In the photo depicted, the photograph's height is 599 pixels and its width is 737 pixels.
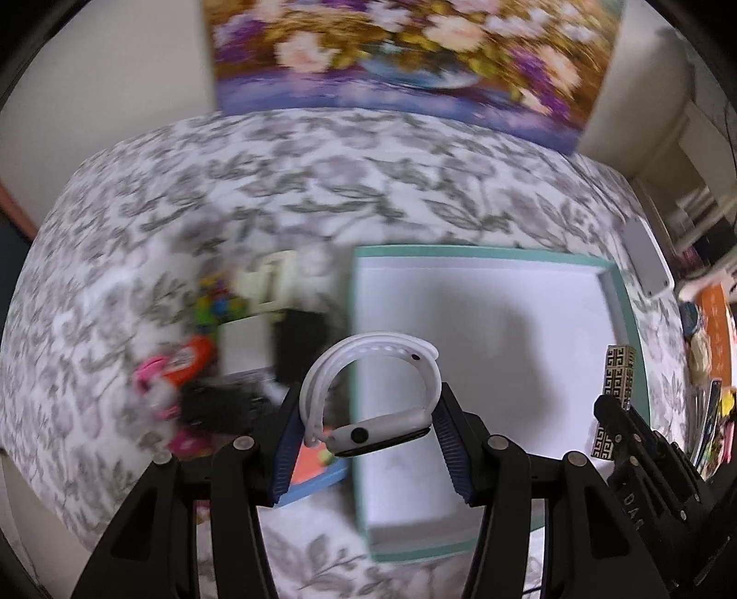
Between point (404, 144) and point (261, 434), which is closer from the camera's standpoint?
point (261, 434)

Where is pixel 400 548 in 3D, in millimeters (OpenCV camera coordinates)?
(24, 166, 152)

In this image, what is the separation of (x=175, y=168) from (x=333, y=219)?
10.68 inches

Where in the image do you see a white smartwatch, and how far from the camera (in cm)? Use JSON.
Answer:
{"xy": [369, 396], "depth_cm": 19.9}

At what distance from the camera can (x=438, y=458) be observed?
18.4 centimetres

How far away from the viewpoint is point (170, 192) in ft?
0.899

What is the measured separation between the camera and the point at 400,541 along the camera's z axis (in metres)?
0.161

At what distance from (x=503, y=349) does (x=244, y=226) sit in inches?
10.39

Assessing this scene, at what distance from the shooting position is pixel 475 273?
0.236 metres

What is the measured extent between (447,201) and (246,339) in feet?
0.757

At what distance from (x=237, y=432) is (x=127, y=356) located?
0.153 m

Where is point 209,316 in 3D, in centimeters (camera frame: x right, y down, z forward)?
(-11.7, 0.0, 18.7)

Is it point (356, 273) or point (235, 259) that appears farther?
point (235, 259)

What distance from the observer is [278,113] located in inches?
12.93

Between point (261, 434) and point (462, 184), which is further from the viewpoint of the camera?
point (462, 184)

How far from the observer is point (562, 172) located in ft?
1.014

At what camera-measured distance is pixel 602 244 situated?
0.267m

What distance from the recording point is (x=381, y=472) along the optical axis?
0.593 ft
